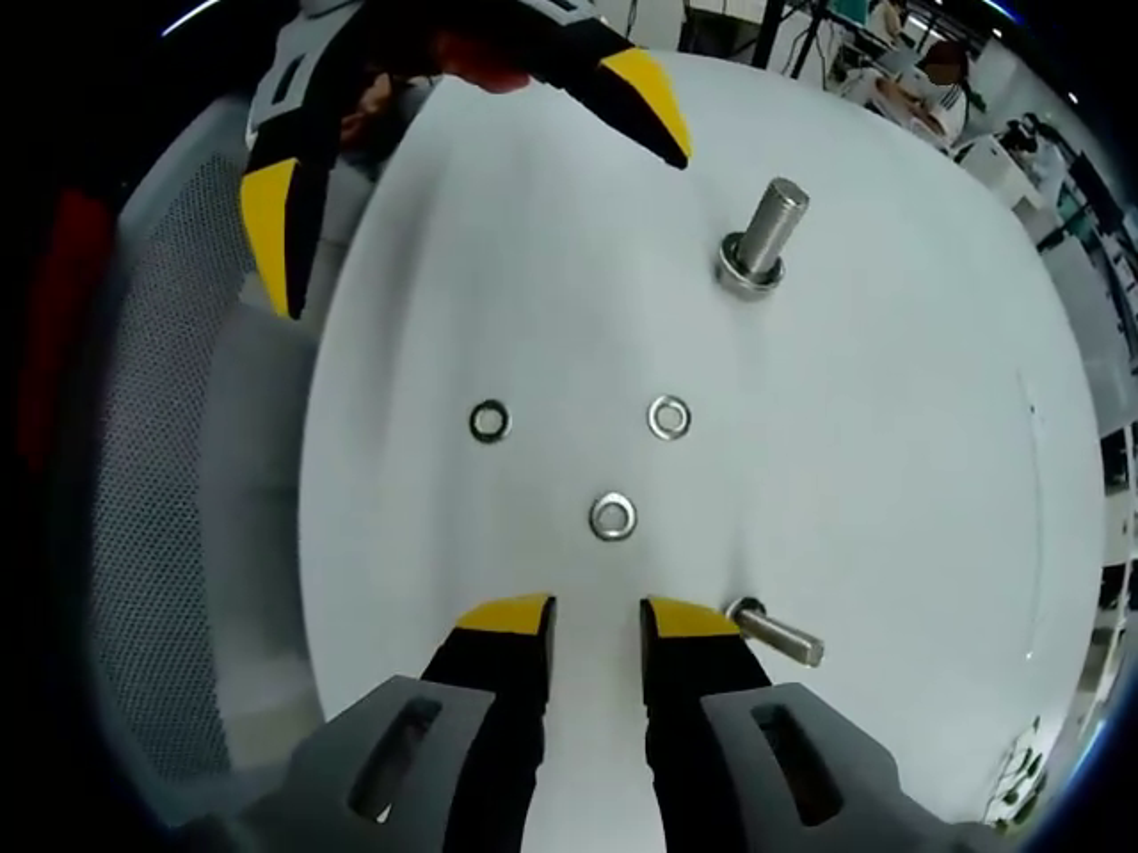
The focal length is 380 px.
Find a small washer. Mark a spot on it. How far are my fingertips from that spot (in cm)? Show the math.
Where the fingertips would meet: at (593, 607), depth ≈ 12.5 cm
Small washer: at (669, 416), depth ≈ 16.2 cm
Ahead = object depth − fingertip depth = 16.2 − 12.5 = 3.7 cm
Right of the fingertips ≈ 3.4 cm
Down from the fingertips ≈ -7.0 cm
Straight-line distance = √(ahead² + right² + down²) = √(3.7² + 3.4² + (-7.0)²) = 8.6 cm
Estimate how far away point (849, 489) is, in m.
0.15
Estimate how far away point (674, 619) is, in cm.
8.8
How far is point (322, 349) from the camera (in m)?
0.18
